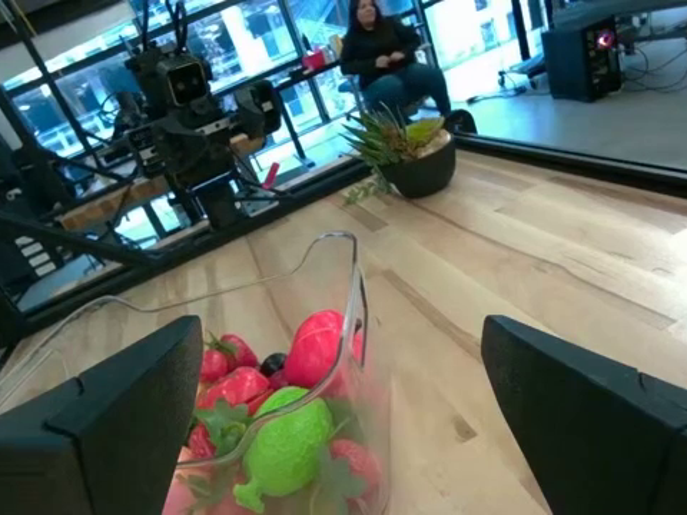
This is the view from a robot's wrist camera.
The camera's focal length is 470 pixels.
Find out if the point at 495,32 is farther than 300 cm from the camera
Yes.
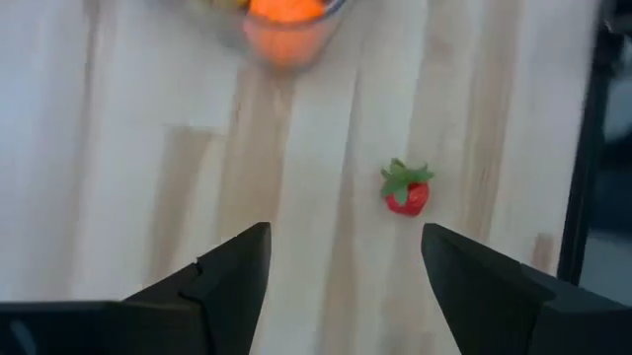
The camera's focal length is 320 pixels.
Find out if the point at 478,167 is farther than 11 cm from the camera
Yes.
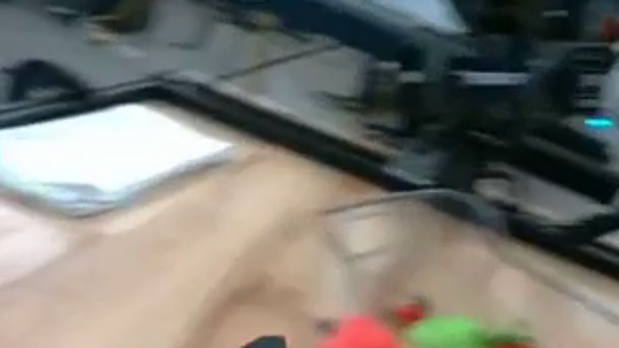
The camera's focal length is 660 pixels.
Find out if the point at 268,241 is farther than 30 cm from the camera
Yes.
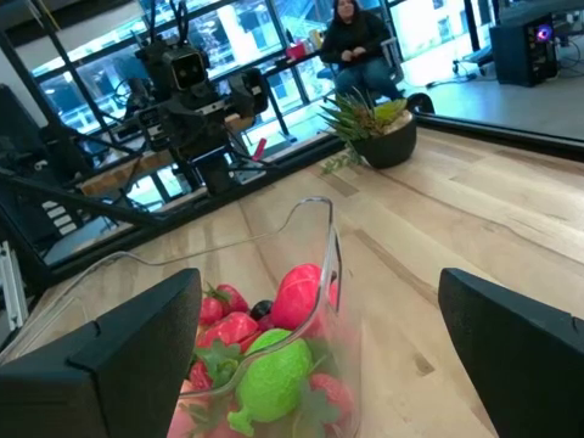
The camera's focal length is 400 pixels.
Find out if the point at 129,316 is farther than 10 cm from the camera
No.
